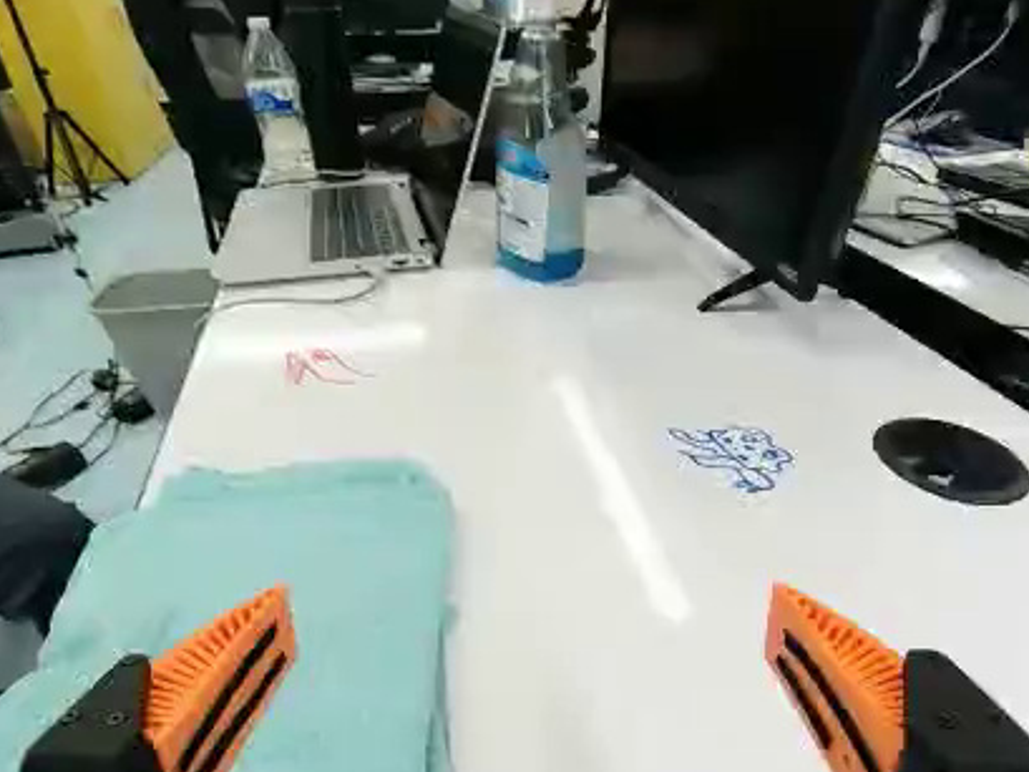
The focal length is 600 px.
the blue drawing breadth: 0.072m
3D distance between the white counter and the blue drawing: 0.210m
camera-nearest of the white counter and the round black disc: The white counter
